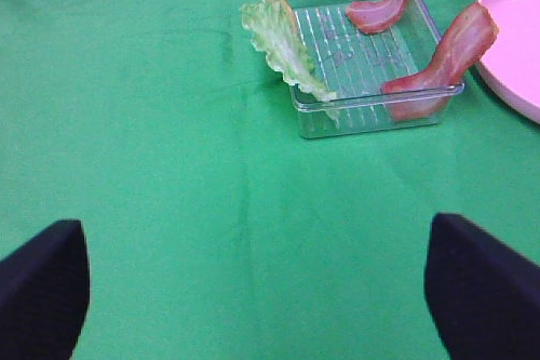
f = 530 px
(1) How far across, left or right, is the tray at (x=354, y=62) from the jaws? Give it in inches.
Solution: Right by 3.9 inches.
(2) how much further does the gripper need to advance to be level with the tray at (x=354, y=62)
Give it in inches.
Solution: Approx. 15.2 inches.
